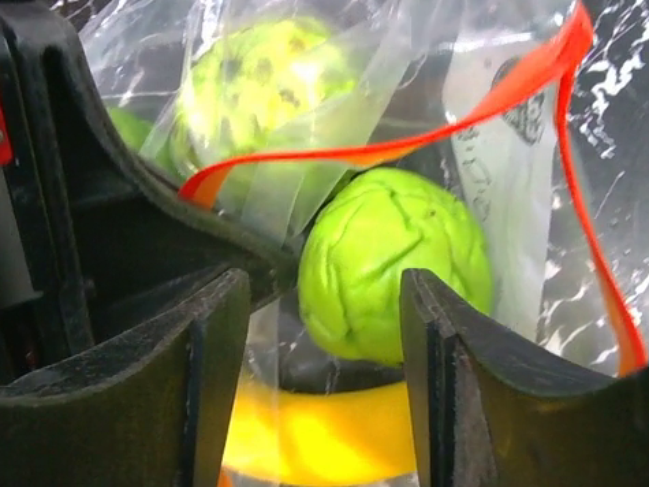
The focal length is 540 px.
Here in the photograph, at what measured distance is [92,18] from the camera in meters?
0.32

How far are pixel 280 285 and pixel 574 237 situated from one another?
0.11m

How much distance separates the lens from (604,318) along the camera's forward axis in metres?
0.19

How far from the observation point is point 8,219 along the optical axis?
9.1cm

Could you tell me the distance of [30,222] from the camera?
9.4 centimetres

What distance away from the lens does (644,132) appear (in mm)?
193

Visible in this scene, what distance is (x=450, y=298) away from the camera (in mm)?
114

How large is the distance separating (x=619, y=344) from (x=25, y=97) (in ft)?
0.63

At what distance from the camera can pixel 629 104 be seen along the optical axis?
0.20 meters

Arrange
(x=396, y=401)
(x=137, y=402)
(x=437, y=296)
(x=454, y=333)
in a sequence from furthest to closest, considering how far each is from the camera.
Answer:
(x=396, y=401)
(x=437, y=296)
(x=454, y=333)
(x=137, y=402)

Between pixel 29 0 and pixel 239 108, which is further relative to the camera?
pixel 239 108

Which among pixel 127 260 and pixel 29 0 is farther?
pixel 127 260

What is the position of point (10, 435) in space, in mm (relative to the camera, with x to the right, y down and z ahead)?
(-27, 17, 49)

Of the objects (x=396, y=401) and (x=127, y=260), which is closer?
(x=127, y=260)

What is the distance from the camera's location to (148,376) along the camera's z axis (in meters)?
0.08

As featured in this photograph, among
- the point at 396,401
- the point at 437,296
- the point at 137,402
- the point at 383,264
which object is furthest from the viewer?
the point at 396,401

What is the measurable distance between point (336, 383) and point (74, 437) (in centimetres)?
17.9

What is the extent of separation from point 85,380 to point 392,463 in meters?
0.13

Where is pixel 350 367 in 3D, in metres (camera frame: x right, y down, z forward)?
(0.011, 0.051, 0.226)

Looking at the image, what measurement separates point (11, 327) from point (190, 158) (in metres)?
0.10

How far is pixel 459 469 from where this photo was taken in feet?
0.28

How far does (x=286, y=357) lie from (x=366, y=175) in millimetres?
99

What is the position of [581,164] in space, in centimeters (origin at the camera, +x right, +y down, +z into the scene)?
(9.9, -3.0, 20.0)
